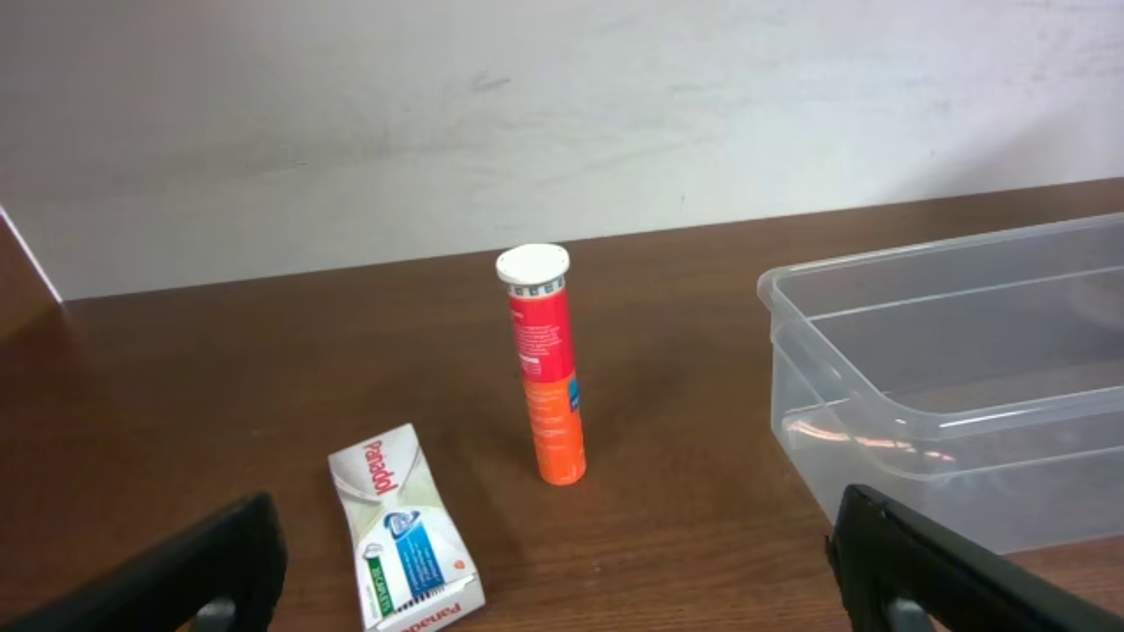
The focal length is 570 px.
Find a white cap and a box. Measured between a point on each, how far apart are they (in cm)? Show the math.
White cap: at (533, 264), depth ≈ 26.7 cm
Box: at (415, 569), depth ≈ 25.0 cm
Gap in the image plane ≈ 14.5 cm
Depth gap = 26.7 − 25.0 = 1.7 cm
Total distance = √(gap in the image plane² + depth gap²) = √(14.5² + 1.7²) = 14.6 cm
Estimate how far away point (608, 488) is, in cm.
32.2
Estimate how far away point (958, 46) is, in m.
0.551
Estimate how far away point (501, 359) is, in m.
0.445
